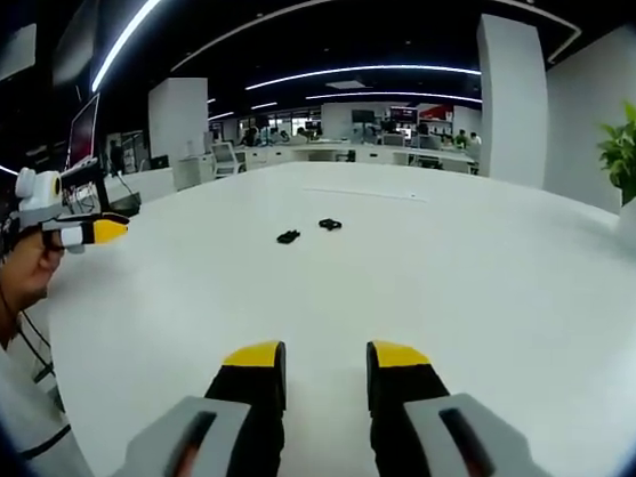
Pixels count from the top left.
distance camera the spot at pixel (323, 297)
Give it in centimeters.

19.7 cm

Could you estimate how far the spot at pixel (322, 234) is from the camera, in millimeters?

314 mm

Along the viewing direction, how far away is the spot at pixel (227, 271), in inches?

9.4 in

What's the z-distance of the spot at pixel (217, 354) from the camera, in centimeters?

13.7 cm

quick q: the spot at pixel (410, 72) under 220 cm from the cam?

no

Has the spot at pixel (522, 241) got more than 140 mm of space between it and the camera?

yes

